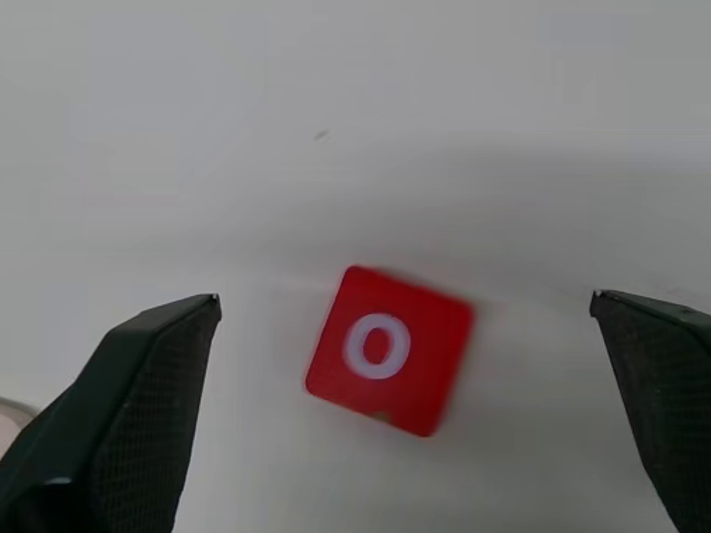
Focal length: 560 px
**Question:** Find out if point (699, 530) is farther than 4.4 cm from the camera
Reply YES or NO.
**Answer:** YES

**Question:** Find out if point (69, 408) is farther than 10 cm from the camera
Reply YES or NO.
**Answer:** NO

**Question:** Find out if point (680, 522) is farther than 10 cm from the camera
Reply YES or NO.
**Answer:** NO

**Question:** Find out if point (296, 274) is farther than 26 cm from the camera
Reply YES or NO.
**Answer:** NO

**Question:** Find out if point (707, 407) is farther than 4 cm from the camera
Reply YES or NO.
**Answer:** YES

